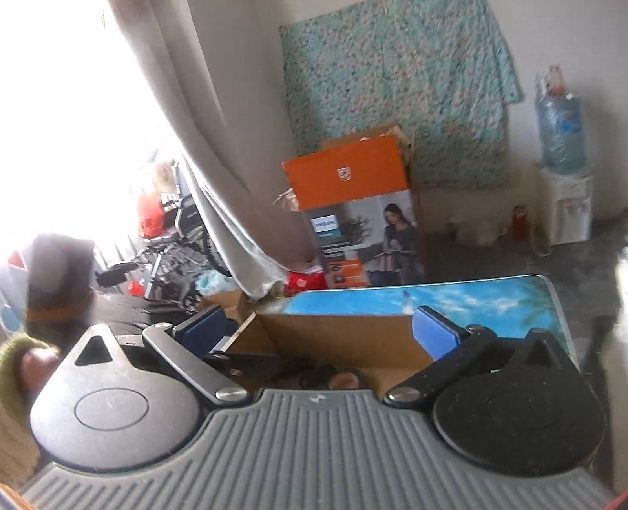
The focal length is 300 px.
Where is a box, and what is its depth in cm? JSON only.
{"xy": [352, 192], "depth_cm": 112.7}
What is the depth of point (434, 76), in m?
1.332
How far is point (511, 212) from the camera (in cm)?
145.6
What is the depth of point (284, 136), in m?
1.776
